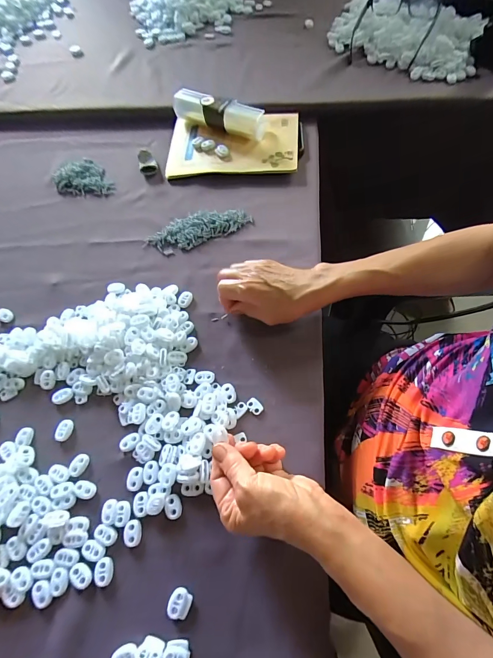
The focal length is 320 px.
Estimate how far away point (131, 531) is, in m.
0.303
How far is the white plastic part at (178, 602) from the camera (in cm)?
28.2
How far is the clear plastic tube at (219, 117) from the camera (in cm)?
51.2
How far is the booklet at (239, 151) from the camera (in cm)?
51.3
